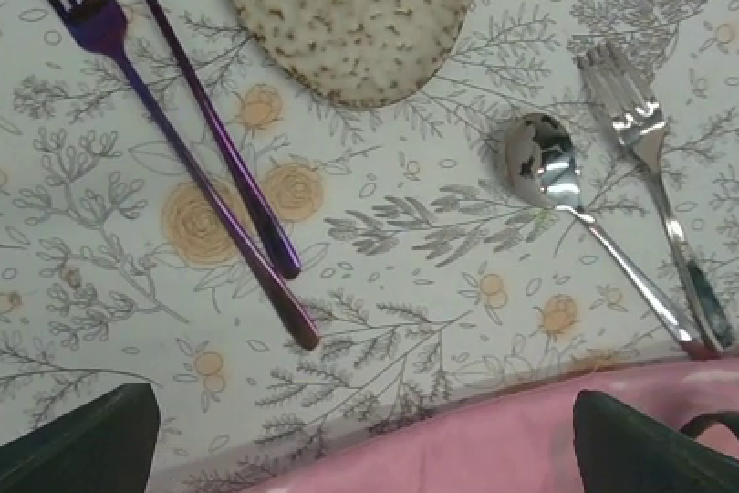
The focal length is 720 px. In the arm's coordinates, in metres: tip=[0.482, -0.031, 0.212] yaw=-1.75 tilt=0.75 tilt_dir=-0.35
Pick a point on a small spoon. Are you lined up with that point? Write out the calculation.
Small spoon: pixel (542, 165)
Going straight down, the gripper lands at: (303, 299)
Offset right in the image ≈ 0.106 m
Offset up in the image ≈ 0.062 m
Image right, in the arm's axes = (cos(yaw), sin(yaw)) = (cos(-1.75), sin(-1.75)) = (-0.178, -0.984)
Image up, in the arm's axes = (-sin(yaw), cos(yaw)) = (0.984, -0.178)
Move = offset right × image right + offset up × image up = 0.106 × (-0.178, -0.984) + 0.062 × (0.984, -0.178) = (0.042, -0.115) m
New position = tip + move = (0.482, -0.031) + (0.042, -0.115) = (0.524, -0.146) m
Length of the move = √(0.042² + (-0.115)²) = 0.122 m
Lined up (within 0.02 m)? 0.122 ≥ 0.02, so no
